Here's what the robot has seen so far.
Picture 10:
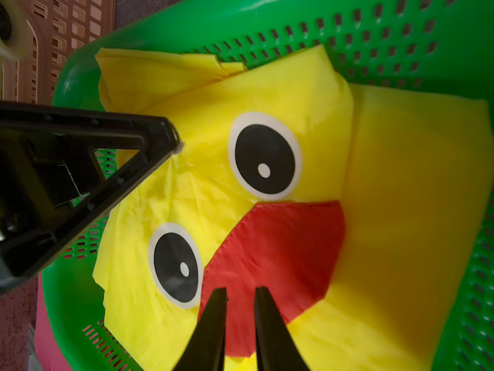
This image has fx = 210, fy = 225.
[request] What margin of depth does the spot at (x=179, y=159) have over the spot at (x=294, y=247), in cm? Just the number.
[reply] 4.3
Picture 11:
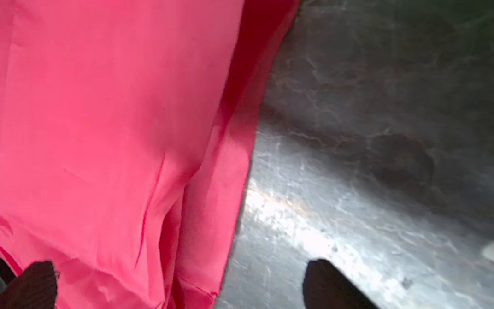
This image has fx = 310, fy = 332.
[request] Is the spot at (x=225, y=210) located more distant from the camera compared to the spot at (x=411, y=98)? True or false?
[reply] true
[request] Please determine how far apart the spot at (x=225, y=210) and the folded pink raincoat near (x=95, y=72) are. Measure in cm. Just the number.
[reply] 9.3
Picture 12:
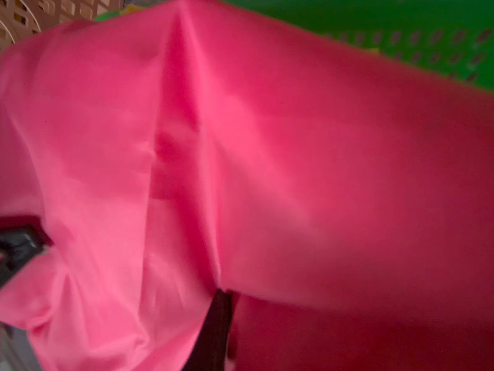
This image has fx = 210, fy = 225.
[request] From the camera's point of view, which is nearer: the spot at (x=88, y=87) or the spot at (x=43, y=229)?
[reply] spot at (x=88, y=87)
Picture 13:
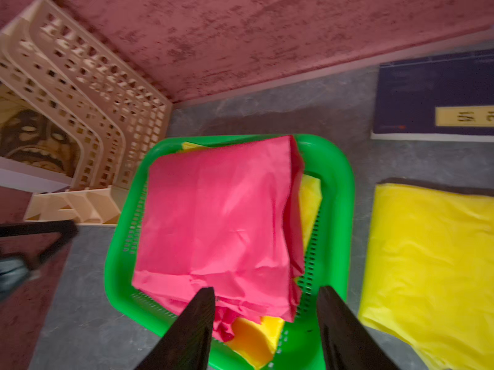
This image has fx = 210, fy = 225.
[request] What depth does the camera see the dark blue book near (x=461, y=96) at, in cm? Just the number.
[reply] 26.6
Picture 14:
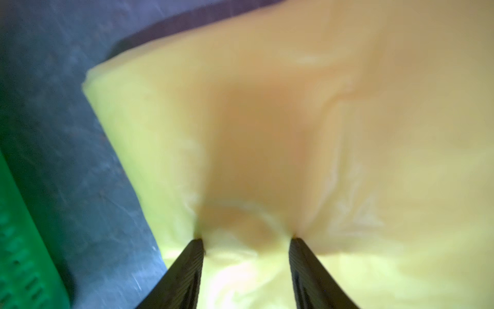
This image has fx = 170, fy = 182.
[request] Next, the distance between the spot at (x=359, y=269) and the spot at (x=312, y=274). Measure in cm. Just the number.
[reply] 5.7
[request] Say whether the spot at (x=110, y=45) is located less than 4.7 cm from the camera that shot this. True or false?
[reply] false
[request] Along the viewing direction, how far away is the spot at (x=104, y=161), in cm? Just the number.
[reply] 9.9
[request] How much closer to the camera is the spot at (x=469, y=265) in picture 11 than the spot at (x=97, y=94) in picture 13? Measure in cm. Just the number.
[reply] 28.8
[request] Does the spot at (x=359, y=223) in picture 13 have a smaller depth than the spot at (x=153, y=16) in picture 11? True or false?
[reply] false
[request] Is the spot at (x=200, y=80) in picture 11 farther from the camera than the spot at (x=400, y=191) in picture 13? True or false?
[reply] false
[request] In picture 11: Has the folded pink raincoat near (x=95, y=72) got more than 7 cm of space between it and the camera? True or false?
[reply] true
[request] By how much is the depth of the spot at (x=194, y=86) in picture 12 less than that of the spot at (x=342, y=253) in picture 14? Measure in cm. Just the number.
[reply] 3.2
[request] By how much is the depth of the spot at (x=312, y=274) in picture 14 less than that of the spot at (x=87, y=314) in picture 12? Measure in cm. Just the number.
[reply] 3.9
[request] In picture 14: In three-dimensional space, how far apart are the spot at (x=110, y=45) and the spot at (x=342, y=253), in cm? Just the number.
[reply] 16.1
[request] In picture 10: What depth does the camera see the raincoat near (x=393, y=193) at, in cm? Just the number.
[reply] 10.5
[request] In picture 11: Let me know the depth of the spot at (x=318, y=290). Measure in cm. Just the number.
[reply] 10.0
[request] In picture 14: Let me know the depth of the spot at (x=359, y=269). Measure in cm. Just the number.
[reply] 10.3
